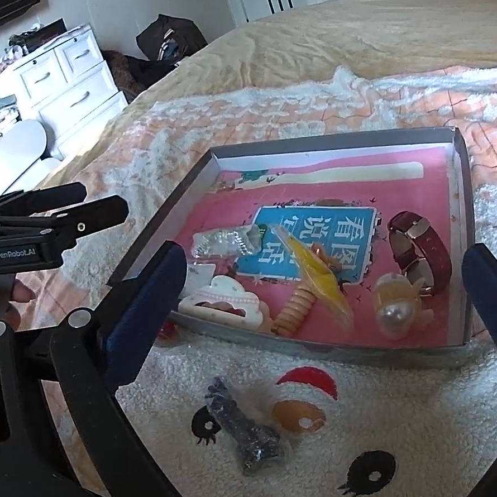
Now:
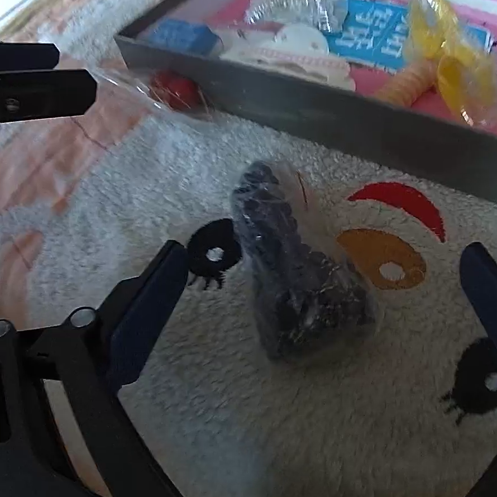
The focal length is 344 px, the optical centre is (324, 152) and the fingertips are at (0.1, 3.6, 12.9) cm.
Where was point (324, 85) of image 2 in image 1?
[244, 326]
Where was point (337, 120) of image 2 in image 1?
[260, 340]
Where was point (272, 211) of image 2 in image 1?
[225, 405]
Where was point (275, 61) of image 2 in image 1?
[214, 302]
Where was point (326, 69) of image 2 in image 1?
[245, 305]
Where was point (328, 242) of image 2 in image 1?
[258, 416]
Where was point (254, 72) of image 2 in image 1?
[201, 321]
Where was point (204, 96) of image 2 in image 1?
[179, 327]
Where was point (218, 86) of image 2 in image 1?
[185, 323]
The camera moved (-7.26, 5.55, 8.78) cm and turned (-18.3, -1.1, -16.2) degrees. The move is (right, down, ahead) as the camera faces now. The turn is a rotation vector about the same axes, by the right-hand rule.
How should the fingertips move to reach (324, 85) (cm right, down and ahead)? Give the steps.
Match in image 1: (244, 326)
Lens distortion: too large to triangulate
Depth by eye: about 13.6 cm
Right of the camera = (x - centre x) * depth / focal length = (324 - 324) * 13.6 / 344 = 0.0 cm
Down from the camera = (y - centre y) * depth / focal length = (85 - 152) * 13.6 / 344 = -2.6 cm
Offset = (right, down, depth) - fingertips = (0.0, -2.6, 13.6) - (0.1, 3.6, 12.9) = (-0.1, -6.2, 0.7) cm
If I closed now, would that point be between the fingertips? no
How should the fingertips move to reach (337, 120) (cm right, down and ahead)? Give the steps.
Match in image 1: (260, 340)
Lens distortion: too large to triangulate
Depth by eye: about 14.8 cm
Right of the camera = (x - centre x) * depth / focal length = (337 - 324) * 14.8 / 344 = 0.6 cm
Down from the camera = (y - centre y) * depth / focal length = (120 - 152) * 14.8 / 344 = -1.4 cm
Offset = (right, down, depth) - fingertips = (0.6, -1.4, 14.8) - (0.1, 3.6, 12.9) = (0.5, -5.0, 1.9) cm
If I closed now, would that point be between the fingertips? no
